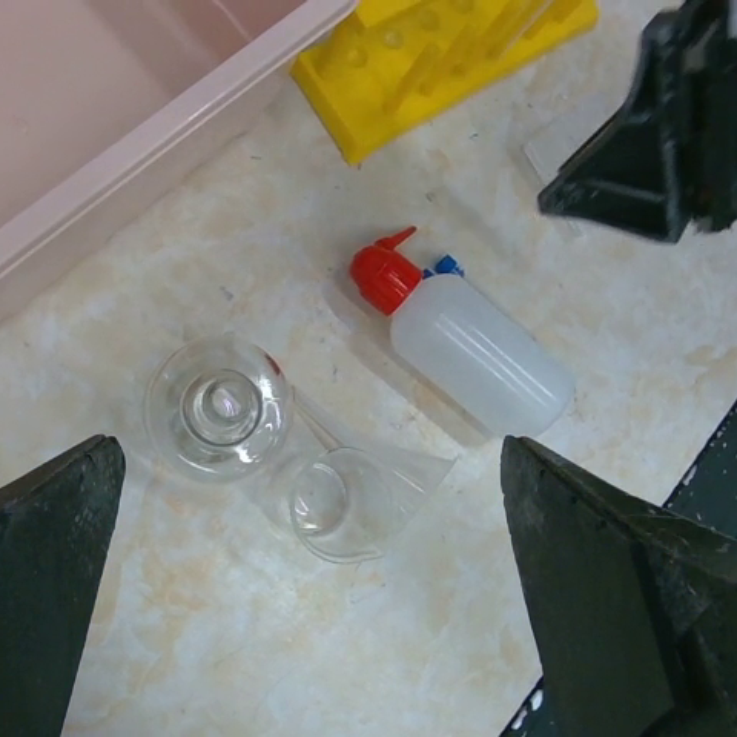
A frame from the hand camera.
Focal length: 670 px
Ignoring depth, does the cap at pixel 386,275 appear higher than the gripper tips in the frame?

Yes

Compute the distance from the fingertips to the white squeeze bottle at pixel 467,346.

About 9.9 in

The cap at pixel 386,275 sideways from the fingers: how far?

Right by 1.7 in

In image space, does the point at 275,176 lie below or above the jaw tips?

Above

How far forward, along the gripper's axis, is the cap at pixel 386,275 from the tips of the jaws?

About 8.2 in

